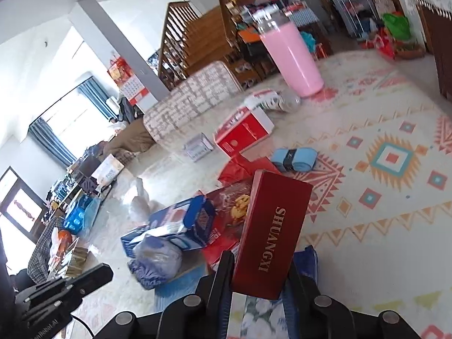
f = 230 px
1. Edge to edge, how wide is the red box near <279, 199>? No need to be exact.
approximately 24 millimetres
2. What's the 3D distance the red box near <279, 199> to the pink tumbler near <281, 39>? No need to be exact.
approximately 350 millimetres
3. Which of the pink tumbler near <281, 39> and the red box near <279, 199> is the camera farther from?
the pink tumbler
